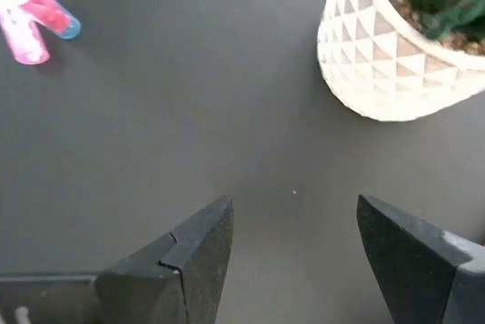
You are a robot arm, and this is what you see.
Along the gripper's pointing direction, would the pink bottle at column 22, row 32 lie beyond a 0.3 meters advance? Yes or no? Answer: No
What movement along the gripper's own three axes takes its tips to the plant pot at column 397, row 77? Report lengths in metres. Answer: Should be 0.060 meters right, 0.042 meters up and 0.078 meters forward.
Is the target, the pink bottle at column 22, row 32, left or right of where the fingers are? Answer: Left for the pink bottle at column 22, row 32.
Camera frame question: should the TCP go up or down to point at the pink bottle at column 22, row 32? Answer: Looks like up.
